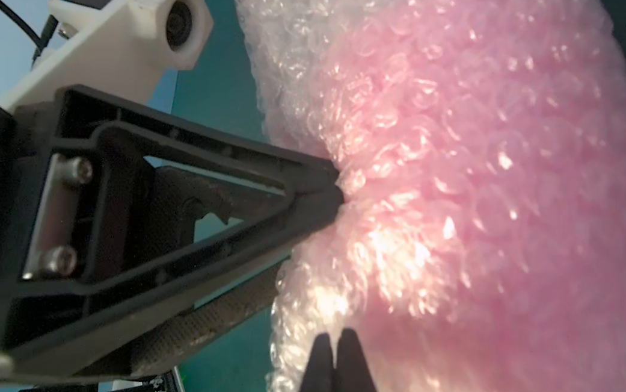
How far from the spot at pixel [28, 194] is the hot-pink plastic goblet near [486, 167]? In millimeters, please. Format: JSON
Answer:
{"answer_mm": 104}
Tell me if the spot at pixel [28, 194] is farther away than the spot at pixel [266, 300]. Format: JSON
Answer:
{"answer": false}
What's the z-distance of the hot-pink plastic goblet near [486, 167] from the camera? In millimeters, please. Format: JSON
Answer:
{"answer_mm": 86}
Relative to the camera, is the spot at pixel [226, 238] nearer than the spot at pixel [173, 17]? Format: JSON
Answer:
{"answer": true}
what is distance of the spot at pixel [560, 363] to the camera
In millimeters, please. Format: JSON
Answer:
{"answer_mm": 82}
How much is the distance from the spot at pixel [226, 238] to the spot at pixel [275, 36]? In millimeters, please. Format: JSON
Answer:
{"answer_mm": 59}
